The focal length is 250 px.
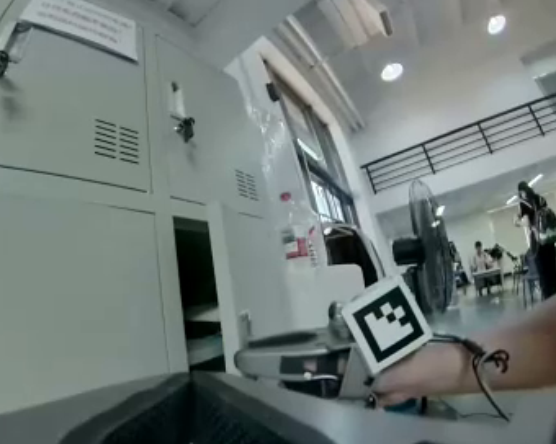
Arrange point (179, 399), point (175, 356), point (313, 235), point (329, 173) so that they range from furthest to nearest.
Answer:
1. point (329, 173)
2. point (313, 235)
3. point (175, 356)
4. point (179, 399)

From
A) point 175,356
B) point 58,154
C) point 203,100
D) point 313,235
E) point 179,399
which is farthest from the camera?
point 313,235

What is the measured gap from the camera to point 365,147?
588.1 cm

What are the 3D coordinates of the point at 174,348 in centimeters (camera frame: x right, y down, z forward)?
(-11.9, 15.6, 25.7)

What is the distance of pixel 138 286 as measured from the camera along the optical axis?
9.57 inches

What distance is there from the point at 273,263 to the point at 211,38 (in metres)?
1.419

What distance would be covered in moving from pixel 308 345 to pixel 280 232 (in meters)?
0.469

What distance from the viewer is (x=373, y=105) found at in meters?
5.796

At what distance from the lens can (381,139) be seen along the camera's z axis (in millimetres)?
5735

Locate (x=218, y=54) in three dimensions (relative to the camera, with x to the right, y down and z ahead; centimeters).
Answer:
(-29.5, -104.5, 138.0)

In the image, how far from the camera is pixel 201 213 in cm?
37.9

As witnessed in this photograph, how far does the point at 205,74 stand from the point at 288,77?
4.542m

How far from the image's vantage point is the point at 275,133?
994mm

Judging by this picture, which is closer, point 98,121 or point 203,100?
point 98,121

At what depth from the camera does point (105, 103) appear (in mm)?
281

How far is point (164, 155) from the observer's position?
34.8 cm

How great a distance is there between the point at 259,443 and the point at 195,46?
176.2cm

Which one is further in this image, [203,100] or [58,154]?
[203,100]

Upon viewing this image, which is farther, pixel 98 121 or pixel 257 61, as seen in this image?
pixel 257 61

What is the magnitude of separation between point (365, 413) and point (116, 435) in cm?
8.0

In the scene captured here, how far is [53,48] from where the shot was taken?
22.5 centimetres

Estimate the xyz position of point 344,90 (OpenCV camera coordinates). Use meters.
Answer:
(1.536, -2.807, 5.349)

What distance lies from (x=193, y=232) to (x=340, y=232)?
193.0 cm
